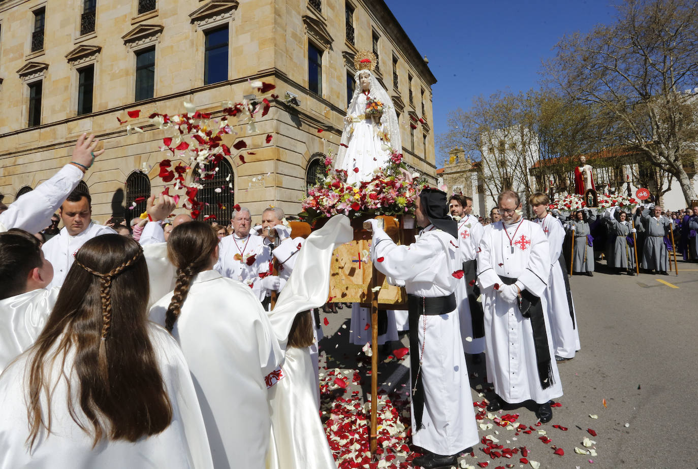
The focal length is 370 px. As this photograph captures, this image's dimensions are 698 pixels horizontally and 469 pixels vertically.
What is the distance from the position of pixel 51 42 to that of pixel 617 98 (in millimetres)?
29139

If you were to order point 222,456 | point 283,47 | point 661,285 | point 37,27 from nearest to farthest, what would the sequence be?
point 222,456, point 661,285, point 283,47, point 37,27

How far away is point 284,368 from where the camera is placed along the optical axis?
2.47 meters

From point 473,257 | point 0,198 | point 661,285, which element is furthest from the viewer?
point 661,285

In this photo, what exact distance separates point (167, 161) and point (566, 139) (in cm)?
2522

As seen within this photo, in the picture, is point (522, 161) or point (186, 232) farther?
point (522, 161)

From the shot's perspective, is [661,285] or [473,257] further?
[661,285]

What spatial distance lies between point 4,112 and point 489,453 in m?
25.3

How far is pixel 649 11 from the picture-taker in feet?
61.8

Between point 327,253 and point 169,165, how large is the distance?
1392mm

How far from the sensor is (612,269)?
14219 millimetres

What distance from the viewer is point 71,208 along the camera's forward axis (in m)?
3.60

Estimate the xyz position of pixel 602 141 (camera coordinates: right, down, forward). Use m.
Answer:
(14.53, -5.31, 21.14)

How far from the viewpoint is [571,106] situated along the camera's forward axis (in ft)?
72.0

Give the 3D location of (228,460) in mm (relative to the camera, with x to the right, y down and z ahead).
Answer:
(-666, 1252, 2047)

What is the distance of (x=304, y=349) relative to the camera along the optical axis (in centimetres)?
255

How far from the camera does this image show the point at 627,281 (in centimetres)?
1158

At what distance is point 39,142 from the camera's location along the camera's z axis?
56.6 feet

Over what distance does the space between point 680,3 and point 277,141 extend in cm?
2129

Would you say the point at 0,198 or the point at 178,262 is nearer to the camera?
the point at 178,262

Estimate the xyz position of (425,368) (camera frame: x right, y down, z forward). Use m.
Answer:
(0.66, 1.15, 3.17)

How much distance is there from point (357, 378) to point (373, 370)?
174 cm

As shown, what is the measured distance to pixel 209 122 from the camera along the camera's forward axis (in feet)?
10.5
